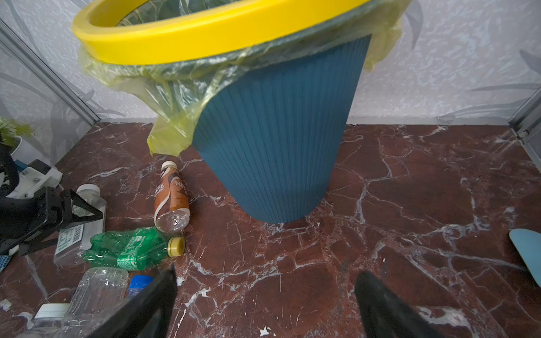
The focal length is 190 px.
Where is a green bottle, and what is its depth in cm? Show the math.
Location: (132, 250)
Edges: (83, 255), (184, 244)
Size in the image = sqrt((184 - 83)**2 + (255 - 244)**2) = 102 px
True size ~ 16.5 cm
Distance from the camera = focal length * true size / size in the image = 190 * 16.5 / 102 = 30.7 cm
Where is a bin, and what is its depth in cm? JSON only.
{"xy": [260, 93], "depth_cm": 12.9}
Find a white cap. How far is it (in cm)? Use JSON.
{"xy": [87, 187], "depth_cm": 41.7}
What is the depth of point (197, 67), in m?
0.094
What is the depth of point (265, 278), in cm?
29.5
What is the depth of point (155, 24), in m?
0.090
